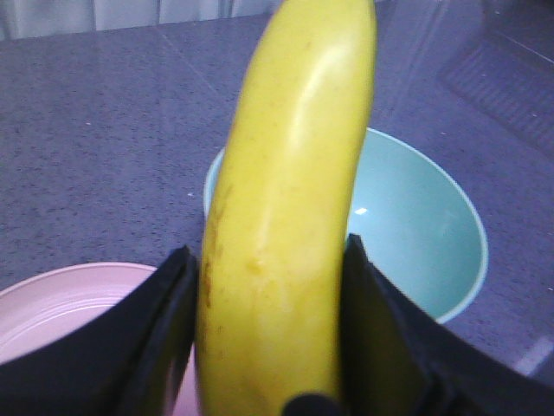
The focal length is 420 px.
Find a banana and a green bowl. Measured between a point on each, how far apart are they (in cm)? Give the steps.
Banana: pixel (266, 348), depth ≈ 9.6 cm
Green bowl: pixel (418, 224), depth ≈ 35.2 cm
Gap in the image plane ≈ 11.9 cm
Depth gap = 35.2 - 9.6 = 25.6 cm
Distance = √(gap in the image plane² + depth gap²) = √(11.9² + 25.6²) = 28.2 cm
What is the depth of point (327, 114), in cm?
10.7
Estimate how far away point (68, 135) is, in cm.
43.5
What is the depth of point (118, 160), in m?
0.42
